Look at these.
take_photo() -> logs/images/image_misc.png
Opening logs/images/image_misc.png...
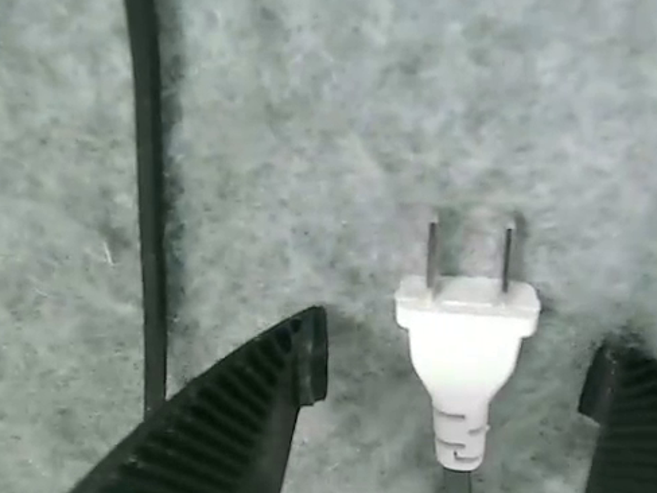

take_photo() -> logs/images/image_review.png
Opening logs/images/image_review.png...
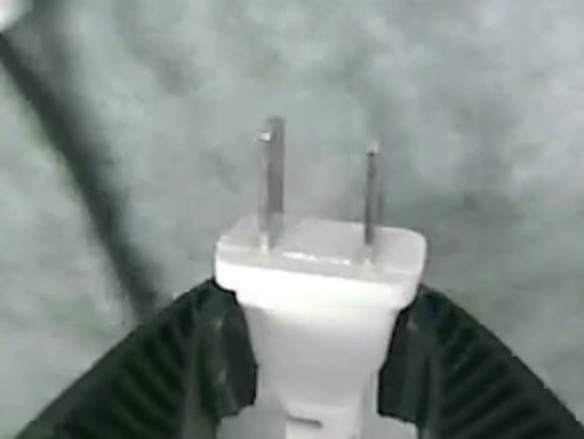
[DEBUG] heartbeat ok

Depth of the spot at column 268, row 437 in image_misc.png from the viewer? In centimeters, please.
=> 9.8 cm
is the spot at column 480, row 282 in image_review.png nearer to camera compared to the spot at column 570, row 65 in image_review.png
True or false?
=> False
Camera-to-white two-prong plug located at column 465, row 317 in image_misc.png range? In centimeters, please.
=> 10.6 cm
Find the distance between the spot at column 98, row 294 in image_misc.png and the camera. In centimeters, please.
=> 12.7 cm
